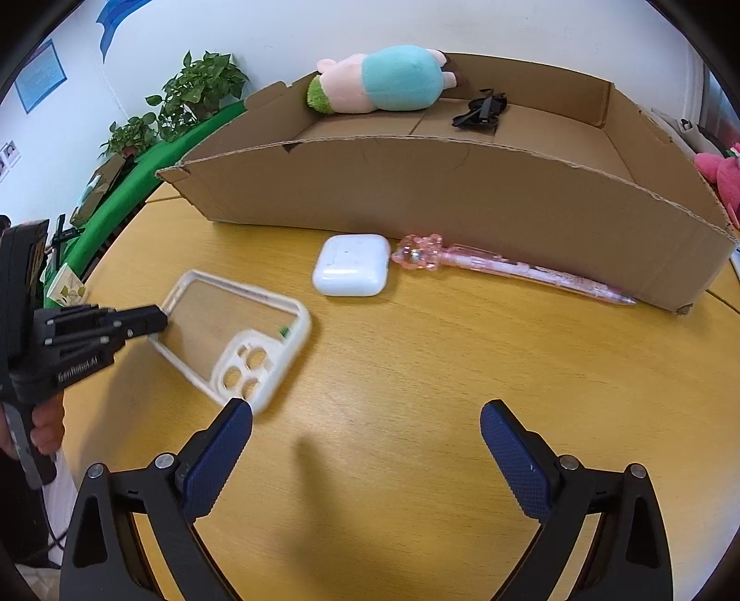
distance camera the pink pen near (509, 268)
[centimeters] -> The pink pen near (509, 268) sits about 14.4 cm away.
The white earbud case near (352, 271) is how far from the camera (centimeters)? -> 15.5 cm, roughly.
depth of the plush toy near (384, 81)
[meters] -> 0.247 m from the camera.
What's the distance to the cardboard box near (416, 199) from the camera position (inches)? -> 5.5 in or so.
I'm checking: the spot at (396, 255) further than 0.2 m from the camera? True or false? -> false
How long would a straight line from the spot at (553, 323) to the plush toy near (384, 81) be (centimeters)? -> That's roughly 31.5 cm.
